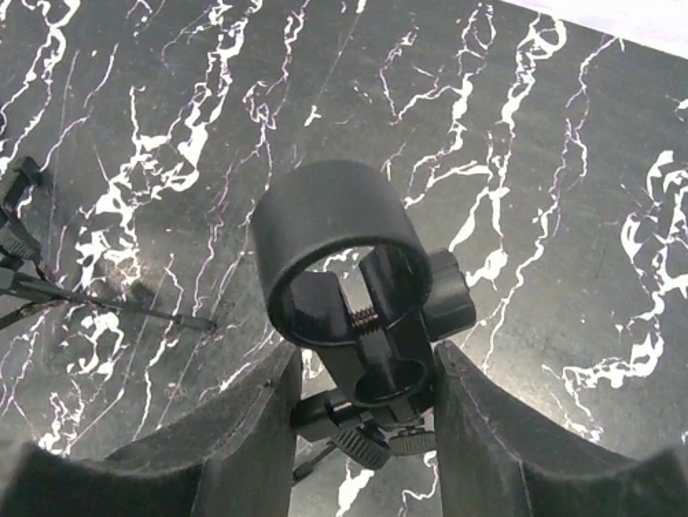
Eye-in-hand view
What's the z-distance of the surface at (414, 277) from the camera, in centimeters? 10.8
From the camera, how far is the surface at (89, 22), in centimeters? 42.0
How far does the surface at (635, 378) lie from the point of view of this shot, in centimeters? 31.2
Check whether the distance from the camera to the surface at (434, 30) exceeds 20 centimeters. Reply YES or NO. YES
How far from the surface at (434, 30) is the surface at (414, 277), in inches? 12.9
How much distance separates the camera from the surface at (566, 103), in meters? 0.361
